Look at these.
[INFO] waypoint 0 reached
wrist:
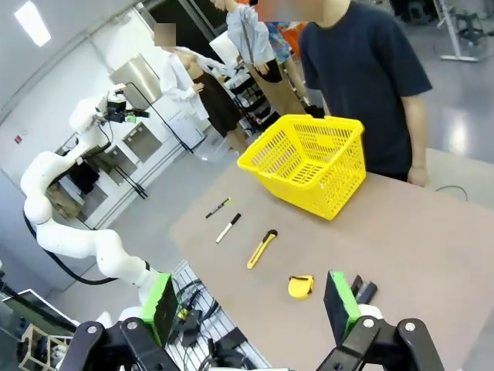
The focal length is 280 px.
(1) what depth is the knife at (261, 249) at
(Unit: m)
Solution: Roughly 0.84 meters.
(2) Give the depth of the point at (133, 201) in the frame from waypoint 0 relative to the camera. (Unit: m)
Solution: About 4.42 meters.
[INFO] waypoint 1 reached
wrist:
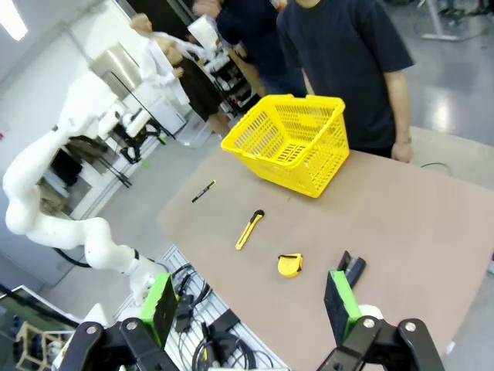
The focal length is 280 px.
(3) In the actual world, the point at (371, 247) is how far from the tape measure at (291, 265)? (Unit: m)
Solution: About 0.20 meters, straight-line.
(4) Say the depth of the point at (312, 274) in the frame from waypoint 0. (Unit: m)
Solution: Depth: 0.68 meters.
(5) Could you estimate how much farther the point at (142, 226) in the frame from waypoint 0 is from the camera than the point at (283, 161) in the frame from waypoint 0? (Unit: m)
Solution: by 2.58 meters
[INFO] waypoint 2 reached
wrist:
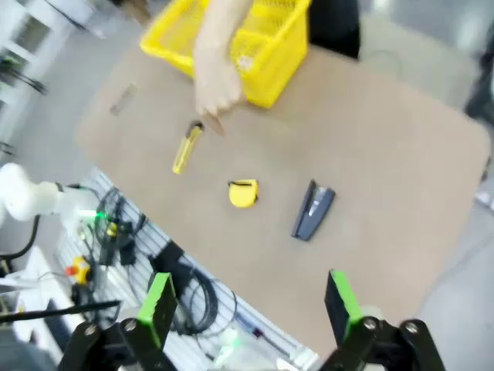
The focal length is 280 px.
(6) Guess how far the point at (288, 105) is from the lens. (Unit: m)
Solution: Around 0.62 meters.
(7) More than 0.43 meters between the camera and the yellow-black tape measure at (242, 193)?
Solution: yep
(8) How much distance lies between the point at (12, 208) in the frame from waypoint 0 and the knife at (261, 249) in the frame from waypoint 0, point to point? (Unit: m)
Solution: The distance is about 3.83 meters.
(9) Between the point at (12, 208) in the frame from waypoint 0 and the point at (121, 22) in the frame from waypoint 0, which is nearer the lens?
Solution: The nearer one is the point at (12, 208) in the frame from waypoint 0.
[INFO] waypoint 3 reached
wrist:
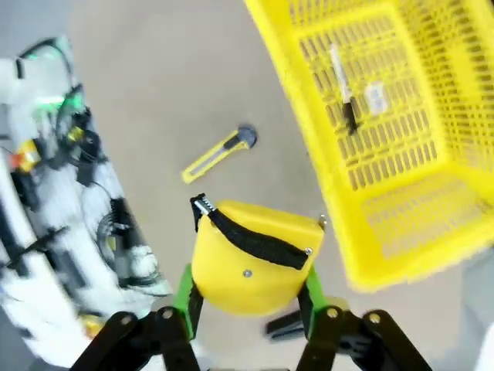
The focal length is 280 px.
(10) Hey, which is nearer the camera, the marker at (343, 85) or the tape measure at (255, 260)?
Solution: It looks like the tape measure is nearer.
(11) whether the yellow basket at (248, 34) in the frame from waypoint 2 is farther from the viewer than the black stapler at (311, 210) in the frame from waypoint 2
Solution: yep
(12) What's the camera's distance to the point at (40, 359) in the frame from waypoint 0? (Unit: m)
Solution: 2.10 meters.
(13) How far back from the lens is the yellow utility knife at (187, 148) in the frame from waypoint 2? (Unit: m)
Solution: It's about 0.69 meters away.
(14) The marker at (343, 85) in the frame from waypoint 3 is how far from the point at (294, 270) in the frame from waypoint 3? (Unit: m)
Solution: It's about 0.35 meters.
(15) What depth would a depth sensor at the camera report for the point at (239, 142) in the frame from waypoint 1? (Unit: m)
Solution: It's roughly 0.93 meters from the lens.
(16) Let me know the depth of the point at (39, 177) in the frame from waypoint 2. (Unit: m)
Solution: It's roughly 2.46 meters from the lens.
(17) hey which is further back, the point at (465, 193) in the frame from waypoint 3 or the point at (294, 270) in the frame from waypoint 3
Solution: The point at (465, 193) in the frame from waypoint 3 is farther.
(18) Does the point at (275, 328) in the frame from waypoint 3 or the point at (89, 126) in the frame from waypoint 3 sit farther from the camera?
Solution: The point at (89, 126) in the frame from waypoint 3 is more distant.
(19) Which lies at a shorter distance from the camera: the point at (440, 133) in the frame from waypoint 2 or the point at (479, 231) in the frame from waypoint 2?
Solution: The point at (440, 133) in the frame from waypoint 2 is the nearer one.
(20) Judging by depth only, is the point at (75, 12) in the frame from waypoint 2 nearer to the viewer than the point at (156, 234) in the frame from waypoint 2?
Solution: nope
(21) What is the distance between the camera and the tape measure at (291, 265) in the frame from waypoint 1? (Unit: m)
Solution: Estimated at 0.67 meters.
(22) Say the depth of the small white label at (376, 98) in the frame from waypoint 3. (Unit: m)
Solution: That's 0.39 meters.
